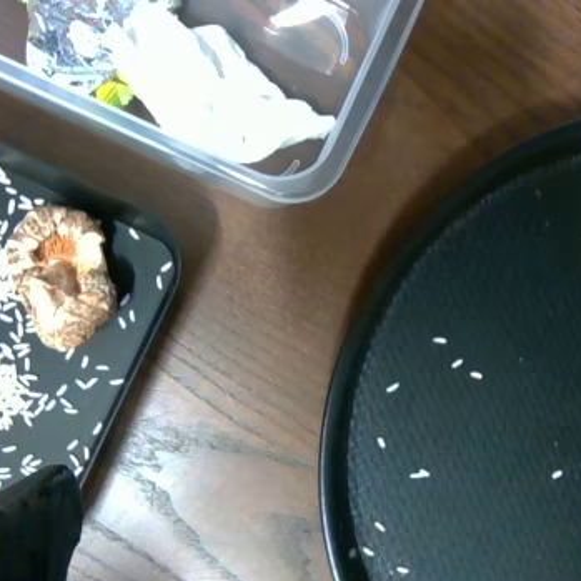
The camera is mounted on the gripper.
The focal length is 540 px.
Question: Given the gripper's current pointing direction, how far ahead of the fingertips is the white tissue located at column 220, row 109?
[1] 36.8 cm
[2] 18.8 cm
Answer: 2

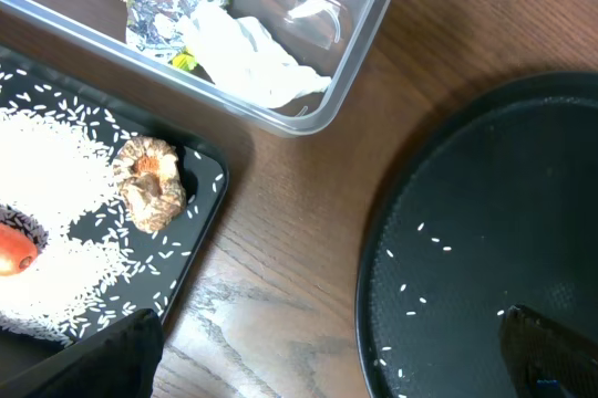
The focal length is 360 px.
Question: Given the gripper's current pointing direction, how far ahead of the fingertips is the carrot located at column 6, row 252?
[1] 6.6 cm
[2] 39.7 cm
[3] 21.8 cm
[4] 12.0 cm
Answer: 4

